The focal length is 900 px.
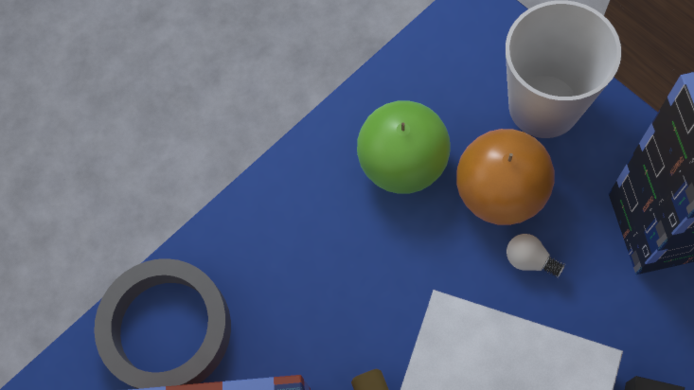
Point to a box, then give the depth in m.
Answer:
(509, 377), 0.622 m

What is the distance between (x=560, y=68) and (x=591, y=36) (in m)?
0.06

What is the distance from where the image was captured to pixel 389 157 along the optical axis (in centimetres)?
67.6

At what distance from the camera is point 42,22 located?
1.77 metres

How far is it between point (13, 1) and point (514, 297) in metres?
1.43

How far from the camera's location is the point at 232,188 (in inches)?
29.22

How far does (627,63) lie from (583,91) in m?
0.69

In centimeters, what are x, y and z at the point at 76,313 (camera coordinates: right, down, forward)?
(-47.5, 20.8, 155.3)

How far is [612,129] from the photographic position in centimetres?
73.9

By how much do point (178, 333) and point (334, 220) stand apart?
0.15m

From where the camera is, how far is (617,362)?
2.037ft

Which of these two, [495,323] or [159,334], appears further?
[159,334]

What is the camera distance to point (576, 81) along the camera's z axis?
738 mm

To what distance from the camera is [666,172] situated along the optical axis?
0.59m

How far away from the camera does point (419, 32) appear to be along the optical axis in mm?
782

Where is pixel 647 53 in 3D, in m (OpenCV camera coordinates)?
(0.434, -0.205, 1.314)

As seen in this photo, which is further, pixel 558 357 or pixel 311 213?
pixel 311 213

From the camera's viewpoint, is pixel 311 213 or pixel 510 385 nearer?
pixel 510 385
